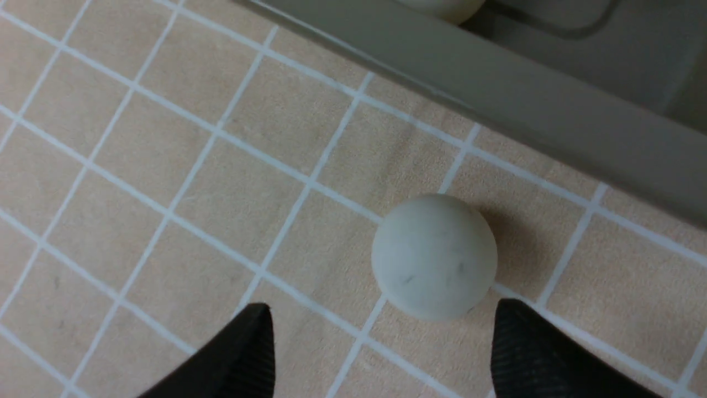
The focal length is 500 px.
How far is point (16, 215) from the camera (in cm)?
22.6
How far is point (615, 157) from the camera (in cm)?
9.0
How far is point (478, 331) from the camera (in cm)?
17.4
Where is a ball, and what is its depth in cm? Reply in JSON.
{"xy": [433, 252], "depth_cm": 14.5}
